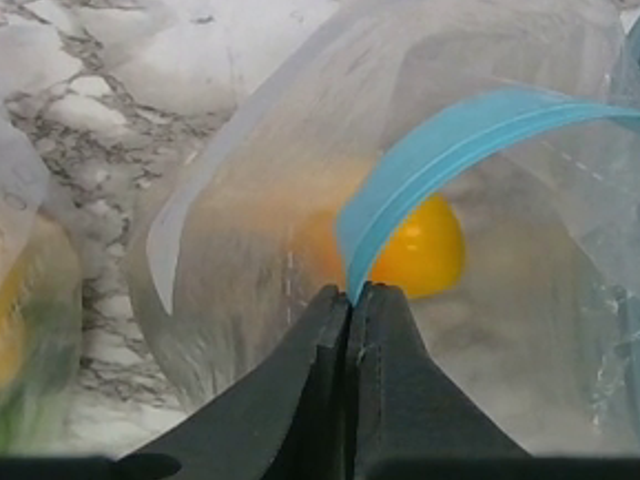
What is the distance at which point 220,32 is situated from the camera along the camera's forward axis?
1.399 ft

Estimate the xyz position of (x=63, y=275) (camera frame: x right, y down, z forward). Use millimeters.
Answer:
(-101, 14, 356)

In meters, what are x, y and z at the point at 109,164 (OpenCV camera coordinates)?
(-0.098, -0.036, 0.415)

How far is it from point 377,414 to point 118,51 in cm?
36.2

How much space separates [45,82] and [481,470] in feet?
1.351

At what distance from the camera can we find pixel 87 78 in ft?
1.366

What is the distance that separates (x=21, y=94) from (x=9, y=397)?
15.5 centimetres

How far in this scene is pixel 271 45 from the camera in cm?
42.9

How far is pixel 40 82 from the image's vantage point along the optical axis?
1.357 ft

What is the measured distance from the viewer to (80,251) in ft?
1.350

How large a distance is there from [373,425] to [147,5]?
1.219 feet

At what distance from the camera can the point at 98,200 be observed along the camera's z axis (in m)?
0.413

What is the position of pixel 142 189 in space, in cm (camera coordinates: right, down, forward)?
(-8.2, -2.4, 41.6)

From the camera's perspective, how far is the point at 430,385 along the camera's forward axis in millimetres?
97

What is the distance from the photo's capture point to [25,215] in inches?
13.08

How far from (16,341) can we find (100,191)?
0.374 feet

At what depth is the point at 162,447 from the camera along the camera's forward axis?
0.083 m

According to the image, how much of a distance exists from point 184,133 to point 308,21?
3.30 inches
